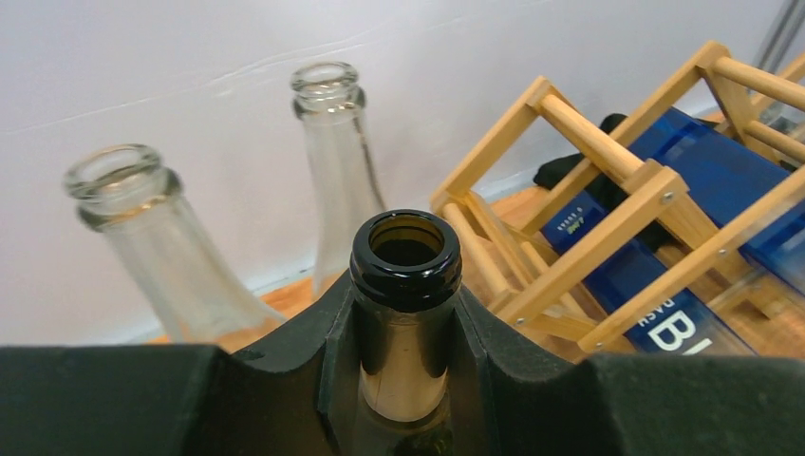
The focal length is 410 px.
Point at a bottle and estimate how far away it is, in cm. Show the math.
Location: (124, 189)
Edge pixels: (133, 278), (201, 226)
Span in pixels = sqrt((201 - 133)^2 + (278 - 226)^2) = 86 px
Actual span ≈ 3.0 cm
Depth = focal length * actual span / span in pixels = 410 * 3.0 / 86 = 14.3 cm
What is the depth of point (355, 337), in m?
0.113
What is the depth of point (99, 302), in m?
0.415
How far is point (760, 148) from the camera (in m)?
0.379
